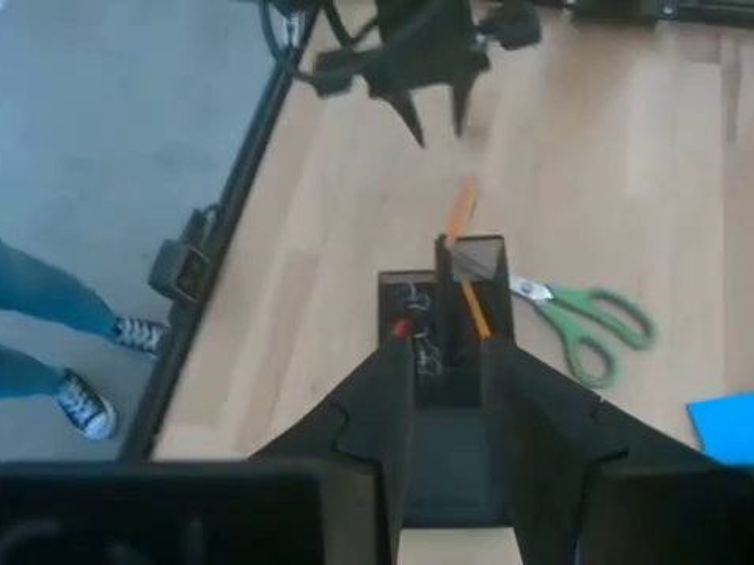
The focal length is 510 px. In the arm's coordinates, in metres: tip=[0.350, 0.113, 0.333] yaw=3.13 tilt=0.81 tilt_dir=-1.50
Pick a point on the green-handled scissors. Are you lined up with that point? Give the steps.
Green-handled scissors: pixel (600, 305)
Spot straight below the gripper: (449, 483)
Gap right in the image ≈ 0.142 m
Gap up in the image ≈ 0.152 m
Image right, in the arm's axes = (cos(yaw), sin(yaw)) = (cos(3.13), sin(3.13)) = (-1.000, 0.012)
Image up, in the arm's axes = (-sin(yaw), cos(yaw)) = (-0.012, -1.000)
Move = gap right × image right + gap up × image up = 0.142 × (-1.000, 0.012) + 0.152 × (-0.012, -1.000) = (-0.144, -0.150) m
Target = tip + move = (0.350, 0.113) + (-0.144, -0.150) = (0.206, -0.037) m
Length of the move = √((-0.144)² + (-0.150)²) = 0.208 m
Lined up (within 0.02 m)? 0.208 ≥ 0.02, so no
